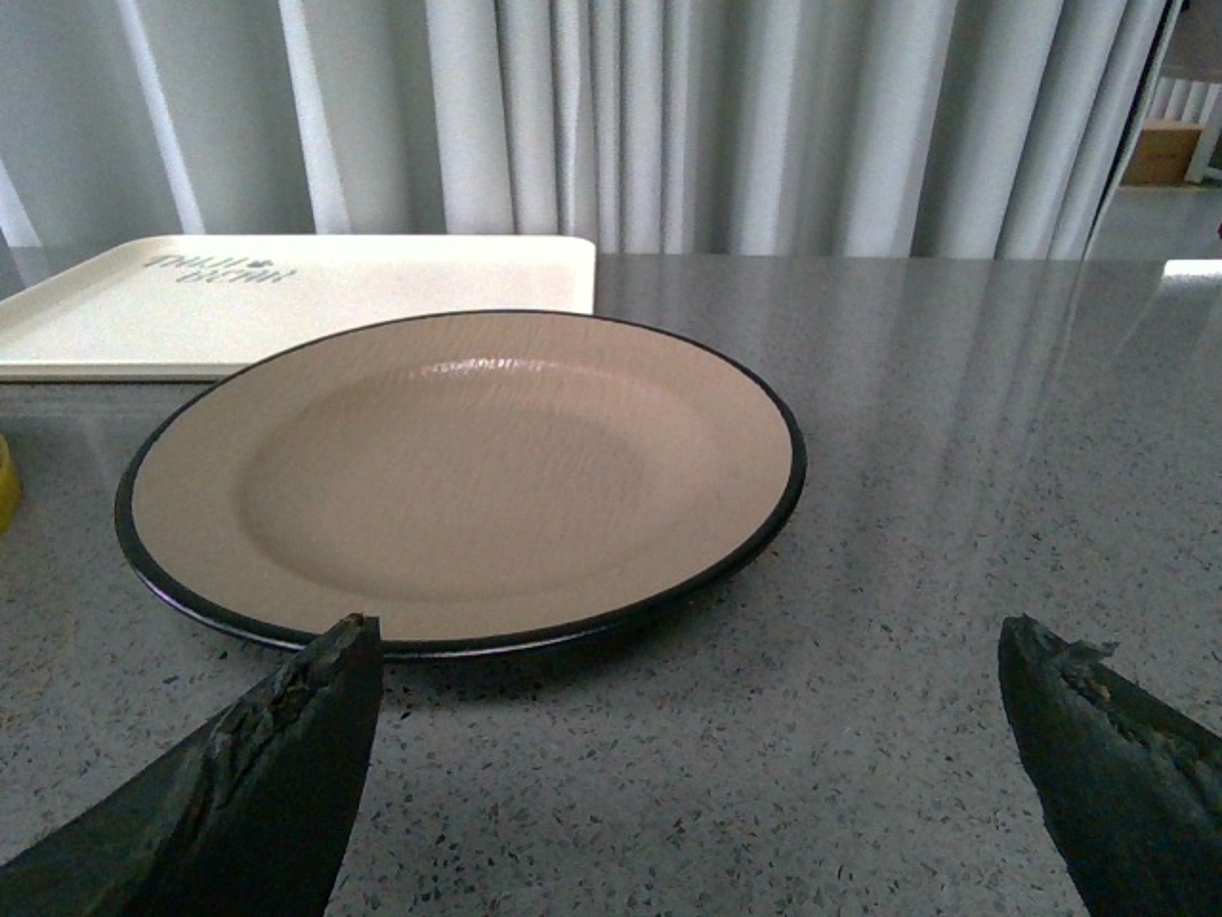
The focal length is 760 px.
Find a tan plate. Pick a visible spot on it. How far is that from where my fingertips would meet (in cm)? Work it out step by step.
Where the fingertips would meet: at (671, 638), depth ≈ 10.0 cm
Tan plate: at (493, 482), depth ≈ 29.5 cm
Ahead = object depth - fingertip depth = 29.5 - 10.0 = 19.5 cm
Right of the fingertips ≈ -5.3 cm
Down from the fingertips ≈ -1.7 cm
Distance = √(ahead² + right² + down²) = √(19.5² + (-5.3)² + (-1.7)²) = 20.3 cm
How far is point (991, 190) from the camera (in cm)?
62.5
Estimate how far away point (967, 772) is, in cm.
20.2
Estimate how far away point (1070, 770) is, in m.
0.085
